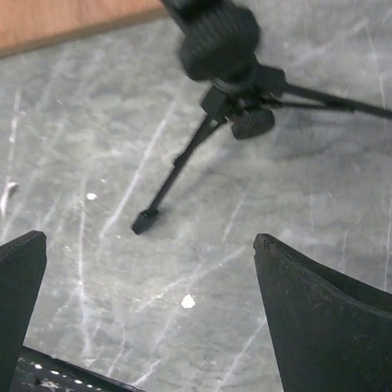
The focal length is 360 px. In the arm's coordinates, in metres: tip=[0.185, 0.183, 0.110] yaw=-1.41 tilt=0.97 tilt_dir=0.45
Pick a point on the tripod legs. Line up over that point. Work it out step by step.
Tripod legs: at (145, 220)
Going straight down, the gripper lands at: (209, 227)
Gap right in the image ≈ -0.042 m
Gap up in the image ≈ 0.005 m
Image right, in the arm's axes = (cos(yaw), sin(yaw)) = (cos(-1.41), sin(-1.41)) = (0.160, -0.987)
Image up, in the arm's axes = (-sin(yaw), cos(yaw)) = (0.987, 0.160)
Move = gap right * image right + gap up * image up = -0.042 * (0.160, -0.987) + 0.005 * (0.987, 0.160) = (-0.002, 0.042) m
Target = tip + move = (0.185, 0.183) + (-0.002, 0.042) = (0.183, 0.225) m
Length of the move = sqrt((-0.002)^2 + 0.042^2) = 0.042 m
Already lined up (within 0.02 m)? 0.042 >= 0.02, so no
